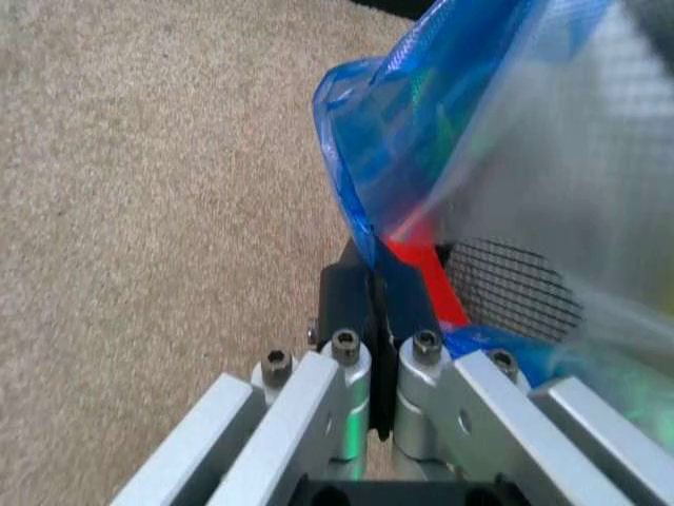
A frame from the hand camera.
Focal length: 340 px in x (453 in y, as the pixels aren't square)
Prompt: How far away from the viewer does point (232, 66) sit? Use centimetres. Just the number.
Response: 34.9

Prompt: Distance of point (104, 123) from camera < 60 cm?
Response: Yes.

Prompt: Does point (246, 350) sit beyond the 21 cm mark from the camera?
Response: Yes.

Prompt: Which is closest to the camera between point (41, 332) and point (199, 451)?
Response: point (199, 451)

Prompt: Can you measure point (104, 123) to point (418, 383)? Use centimetres. Just the number.
Response: 32.9

Prompt: how far is point (246, 350) from point (199, 451) in real life
Use centimetres. Just the number.
Response: 22.1

Prompt: Tell me which of point (164, 260) and point (418, 383) is more distant from the lens.
Response: point (164, 260)

Prompt: Compute the norm of the vector from point (232, 66) to point (164, 260). Use centimetres. Just the number.
Response: 16.7

